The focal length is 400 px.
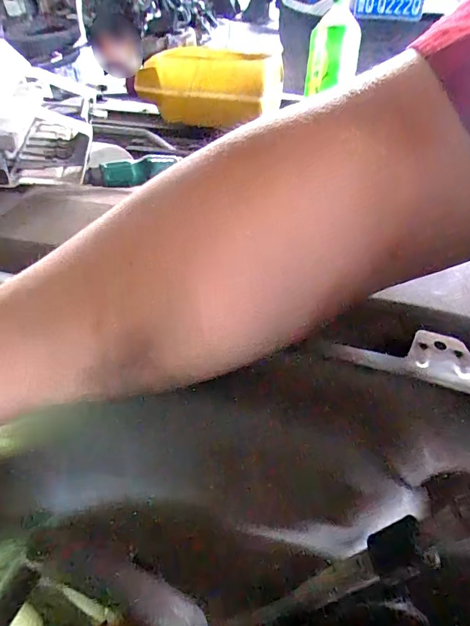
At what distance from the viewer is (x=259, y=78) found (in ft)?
2.406

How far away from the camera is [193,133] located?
2.658 feet

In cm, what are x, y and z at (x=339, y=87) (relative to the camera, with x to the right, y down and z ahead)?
(20.9, -45.1, 80.4)

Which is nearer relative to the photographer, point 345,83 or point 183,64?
point 183,64

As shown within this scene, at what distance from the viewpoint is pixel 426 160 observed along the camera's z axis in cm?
17.0

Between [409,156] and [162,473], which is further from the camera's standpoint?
[162,473]

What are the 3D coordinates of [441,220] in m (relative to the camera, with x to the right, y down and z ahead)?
(0.092, -0.041, 0.180)

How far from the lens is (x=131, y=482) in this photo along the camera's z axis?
0.231 metres

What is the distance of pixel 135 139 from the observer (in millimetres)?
793

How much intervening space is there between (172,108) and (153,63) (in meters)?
0.083

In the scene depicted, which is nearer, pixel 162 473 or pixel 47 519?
pixel 162 473

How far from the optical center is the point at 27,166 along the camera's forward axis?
1.210ft

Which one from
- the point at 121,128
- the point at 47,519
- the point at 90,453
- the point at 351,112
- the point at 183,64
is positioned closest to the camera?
the point at 351,112

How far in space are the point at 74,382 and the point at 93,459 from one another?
0.087 metres

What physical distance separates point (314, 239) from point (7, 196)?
302 mm

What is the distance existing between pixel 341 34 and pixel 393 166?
78.8 cm

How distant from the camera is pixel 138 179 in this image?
40.2 cm

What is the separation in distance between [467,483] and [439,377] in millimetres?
57

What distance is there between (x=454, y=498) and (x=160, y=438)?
0.155 metres

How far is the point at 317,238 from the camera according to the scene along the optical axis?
168 millimetres

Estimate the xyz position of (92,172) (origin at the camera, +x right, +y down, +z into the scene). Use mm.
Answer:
(-134, -132, 380)

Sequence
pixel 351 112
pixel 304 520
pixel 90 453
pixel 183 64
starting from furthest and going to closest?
pixel 183 64 → pixel 90 453 → pixel 304 520 → pixel 351 112

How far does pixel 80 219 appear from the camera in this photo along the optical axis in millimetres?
356
